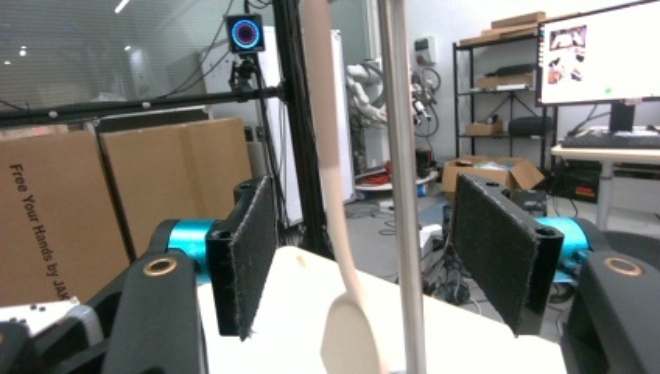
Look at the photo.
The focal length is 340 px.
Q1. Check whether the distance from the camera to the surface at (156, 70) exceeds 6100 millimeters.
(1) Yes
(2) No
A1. 2

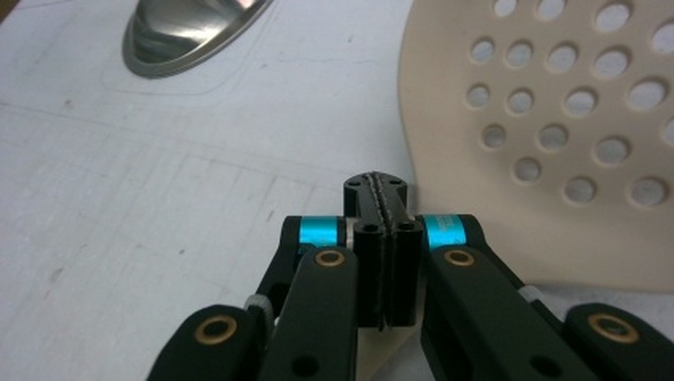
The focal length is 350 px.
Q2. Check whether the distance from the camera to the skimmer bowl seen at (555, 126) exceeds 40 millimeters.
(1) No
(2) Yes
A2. 2

